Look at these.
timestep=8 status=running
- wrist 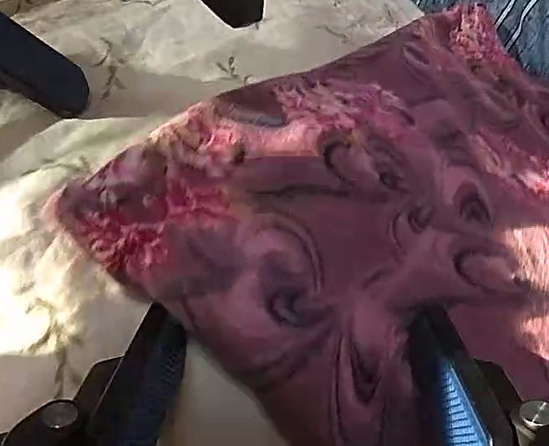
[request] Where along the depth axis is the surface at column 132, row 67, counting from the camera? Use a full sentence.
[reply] The surface at column 132, row 67 is at a depth of 15.6 cm.
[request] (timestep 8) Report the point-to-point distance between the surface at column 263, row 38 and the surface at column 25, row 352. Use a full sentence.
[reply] The distance separating the surface at column 263, row 38 and the surface at column 25, row 352 is roughly 14.9 cm.
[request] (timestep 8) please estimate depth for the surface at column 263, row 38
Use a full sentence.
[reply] The surface at column 263, row 38 has a depth from the camera of 19.5 cm.
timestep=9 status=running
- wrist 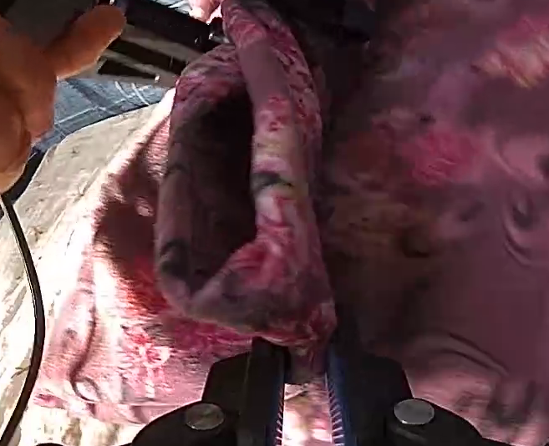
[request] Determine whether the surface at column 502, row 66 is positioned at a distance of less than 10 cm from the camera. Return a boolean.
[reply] false
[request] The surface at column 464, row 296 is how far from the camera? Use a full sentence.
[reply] The distance between the camera and the surface at column 464, row 296 comes out to 12.9 cm.
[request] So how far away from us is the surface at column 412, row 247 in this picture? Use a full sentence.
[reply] The distance between the camera and the surface at column 412, row 247 comes out to 14.4 cm.
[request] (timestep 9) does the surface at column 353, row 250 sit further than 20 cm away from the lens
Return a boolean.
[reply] false
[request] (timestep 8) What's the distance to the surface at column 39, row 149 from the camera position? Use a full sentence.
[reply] The surface at column 39, row 149 appears at a camera distance of 12.3 cm.
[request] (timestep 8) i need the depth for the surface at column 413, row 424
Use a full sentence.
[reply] The estimated depth of the surface at column 413, row 424 from the camera is 10.7 cm.
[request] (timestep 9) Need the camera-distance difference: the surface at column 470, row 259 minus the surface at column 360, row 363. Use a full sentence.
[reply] From the viewpoint, the surface at column 470, row 259 is farther than the surface at column 360, row 363 by approximately 3.5 cm.
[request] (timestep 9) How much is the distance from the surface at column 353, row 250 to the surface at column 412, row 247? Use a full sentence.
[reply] The straight-line distance between the surface at column 353, row 250 and the surface at column 412, row 247 is 1.8 cm.
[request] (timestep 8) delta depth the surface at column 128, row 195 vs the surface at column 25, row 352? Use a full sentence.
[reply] The range offset of the surface at column 128, row 195 beyond the surface at column 25, row 352 is 2.5 cm.
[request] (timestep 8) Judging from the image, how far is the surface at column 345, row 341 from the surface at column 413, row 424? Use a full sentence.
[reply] Between the surface at column 345, row 341 and the surface at column 413, row 424, the distance is 2.5 cm.
